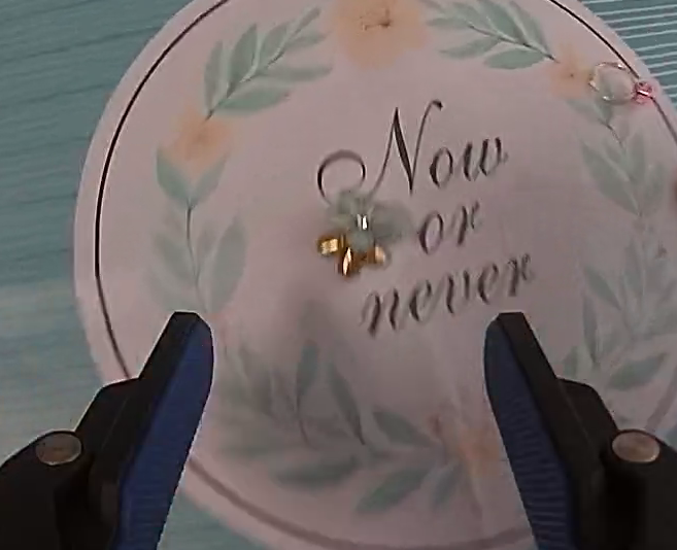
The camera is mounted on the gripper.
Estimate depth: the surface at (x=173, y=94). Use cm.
about 18.2 cm

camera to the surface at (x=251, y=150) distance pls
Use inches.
about 7.1 in

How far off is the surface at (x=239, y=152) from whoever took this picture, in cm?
about 18.1 cm

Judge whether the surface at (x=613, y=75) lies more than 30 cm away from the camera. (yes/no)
no

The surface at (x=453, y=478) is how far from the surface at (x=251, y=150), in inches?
about 4.4 in

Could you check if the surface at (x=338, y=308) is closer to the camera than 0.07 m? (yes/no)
no

